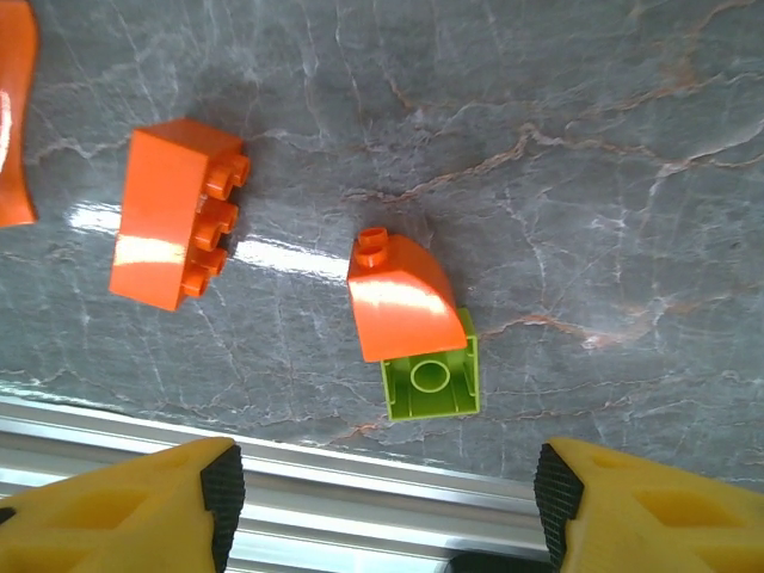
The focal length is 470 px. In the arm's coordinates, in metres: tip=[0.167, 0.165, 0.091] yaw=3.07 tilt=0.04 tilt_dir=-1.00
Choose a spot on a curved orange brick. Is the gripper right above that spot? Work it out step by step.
Curved orange brick: pixel (401, 297)
Spot straight below the gripper: (392, 335)
Offset right in the picture ≈ 0.003 m
Offset up in the picture ≈ 0.013 m
Picture right, in the arm's axes = (cos(yaw), sin(yaw)) = (cos(3.07), sin(3.07)) = (-0.997, 0.072)
Picture up, in the arm's axes = (-sin(yaw), cos(yaw)) = (-0.072, -0.997)
Move = offset right × picture right + offset up × picture up = 0.003 × (-0.997, 0.072) + 0.013 × (-0.072, -0.997) = (-0.004, -0.013) m
Target = tip + move = (0.167, 0.165) + (-0.004, -0.013) = (0.163, 0.152) m
Distance to move = √((-0.004)² + (-0.013)²) = 0.014 m
Lined up (within 0.02 m)? 0.014 < 0.02, so yes
